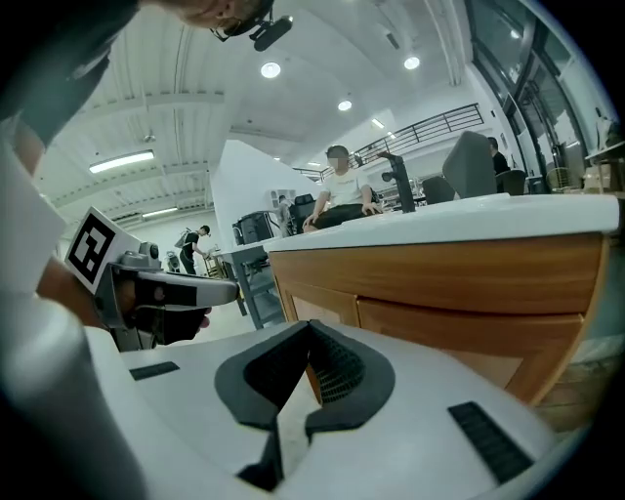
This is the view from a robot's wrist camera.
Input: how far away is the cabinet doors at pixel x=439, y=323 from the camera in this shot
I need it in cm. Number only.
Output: 11.7
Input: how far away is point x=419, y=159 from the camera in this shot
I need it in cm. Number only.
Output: 396.1
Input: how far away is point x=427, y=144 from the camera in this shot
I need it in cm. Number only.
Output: 349.1
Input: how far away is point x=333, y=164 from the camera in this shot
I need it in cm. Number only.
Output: 134.0
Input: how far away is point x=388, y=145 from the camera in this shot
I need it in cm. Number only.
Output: 459.4
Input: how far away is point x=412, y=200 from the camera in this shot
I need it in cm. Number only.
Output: 38.2
